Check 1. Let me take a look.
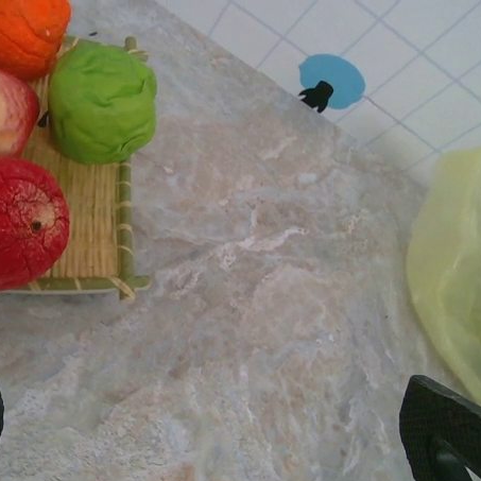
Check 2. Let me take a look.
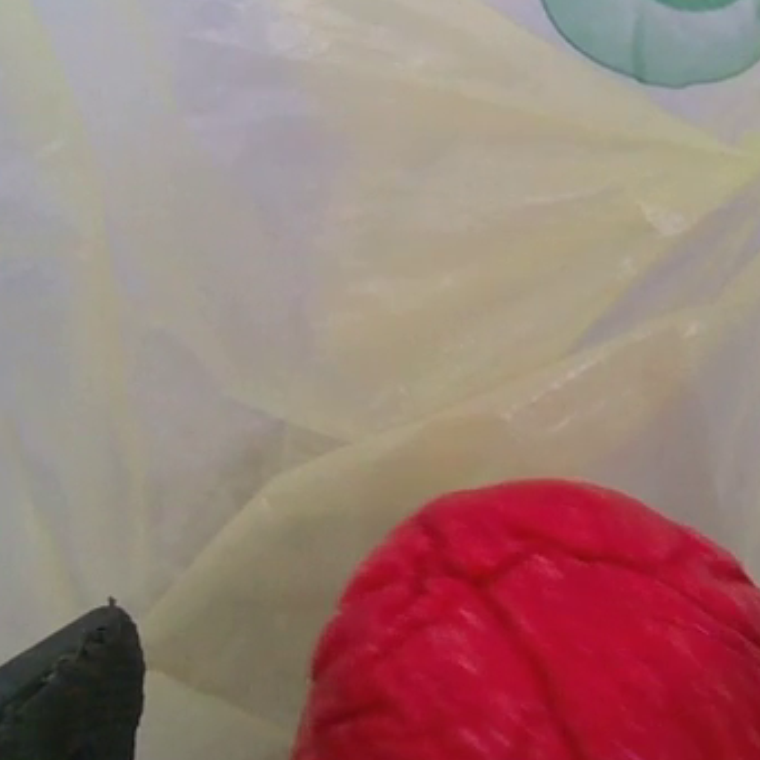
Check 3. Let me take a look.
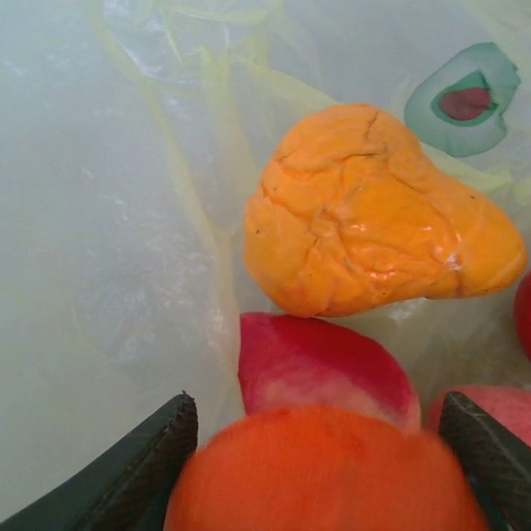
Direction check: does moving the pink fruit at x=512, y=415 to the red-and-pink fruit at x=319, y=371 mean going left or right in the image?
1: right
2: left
2
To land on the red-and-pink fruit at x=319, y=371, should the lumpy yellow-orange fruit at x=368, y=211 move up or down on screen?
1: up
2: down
2
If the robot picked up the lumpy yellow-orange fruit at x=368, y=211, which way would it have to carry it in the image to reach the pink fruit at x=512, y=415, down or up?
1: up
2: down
2
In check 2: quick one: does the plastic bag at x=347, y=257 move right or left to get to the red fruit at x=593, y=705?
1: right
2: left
1
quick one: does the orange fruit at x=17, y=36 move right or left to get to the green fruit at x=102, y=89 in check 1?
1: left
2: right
2
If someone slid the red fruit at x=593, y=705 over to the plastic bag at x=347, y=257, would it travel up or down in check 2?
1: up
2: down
1
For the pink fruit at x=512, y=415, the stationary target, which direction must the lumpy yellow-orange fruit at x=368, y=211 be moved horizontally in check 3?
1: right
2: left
1
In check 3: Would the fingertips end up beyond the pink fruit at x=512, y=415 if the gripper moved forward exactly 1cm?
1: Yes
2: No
2
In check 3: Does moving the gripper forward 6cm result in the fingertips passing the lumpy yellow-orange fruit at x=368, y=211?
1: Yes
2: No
1
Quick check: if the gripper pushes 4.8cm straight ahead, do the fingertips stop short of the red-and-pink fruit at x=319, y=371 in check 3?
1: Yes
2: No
2
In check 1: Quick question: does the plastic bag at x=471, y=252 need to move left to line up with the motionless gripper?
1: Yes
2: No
1
